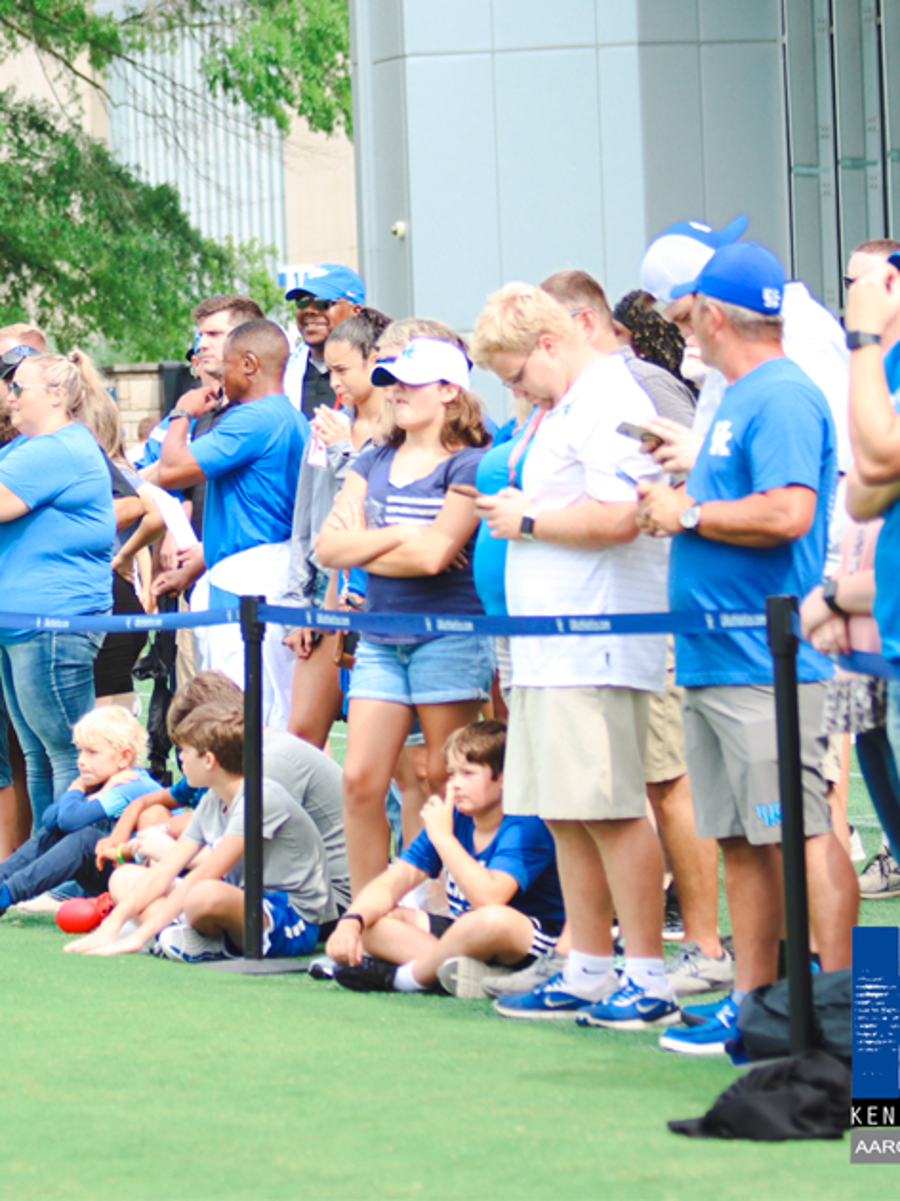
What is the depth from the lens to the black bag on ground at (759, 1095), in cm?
972.7
